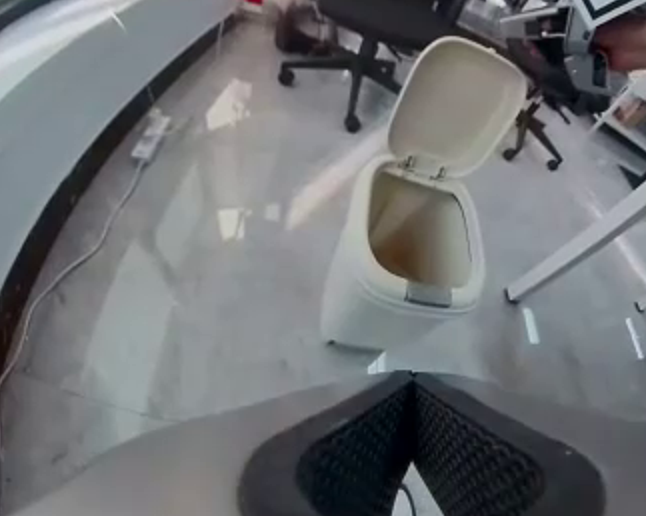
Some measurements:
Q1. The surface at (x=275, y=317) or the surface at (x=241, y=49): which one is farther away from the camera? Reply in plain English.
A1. The farther one is the surface at (x=241, y=49).

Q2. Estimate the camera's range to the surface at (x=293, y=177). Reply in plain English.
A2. 37.2 inches or so.

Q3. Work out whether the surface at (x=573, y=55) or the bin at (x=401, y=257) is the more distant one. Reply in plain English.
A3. The bin at (x=401, y=257) is deeper.

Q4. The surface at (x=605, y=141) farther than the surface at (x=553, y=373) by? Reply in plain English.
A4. Around 47.4 inches, I think.

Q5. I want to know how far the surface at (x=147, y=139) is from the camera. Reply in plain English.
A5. Approximately 34.0 inches.

